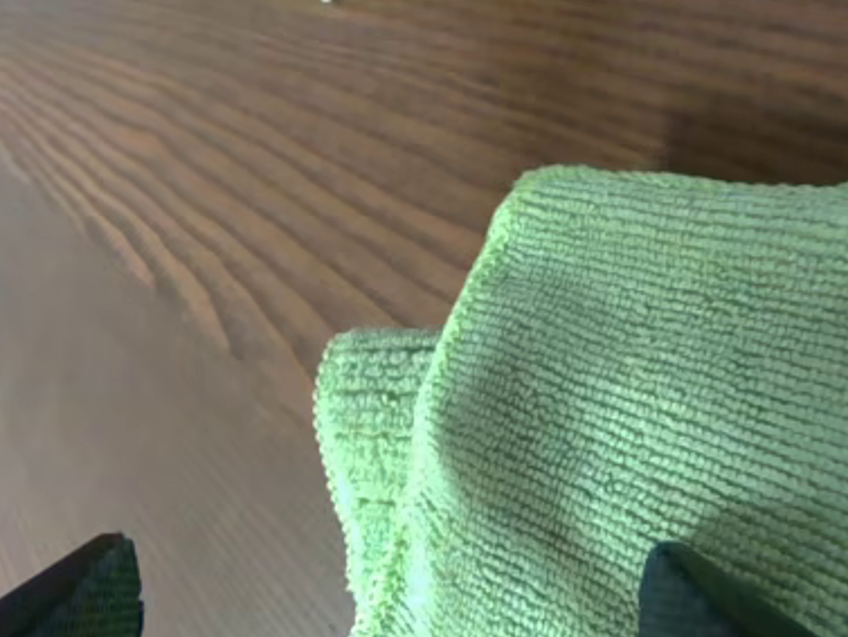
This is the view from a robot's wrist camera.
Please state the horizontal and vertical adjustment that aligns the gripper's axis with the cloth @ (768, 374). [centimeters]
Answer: 5.2 right, then 2.5 up
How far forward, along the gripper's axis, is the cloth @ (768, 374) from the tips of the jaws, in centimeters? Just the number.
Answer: 1.6
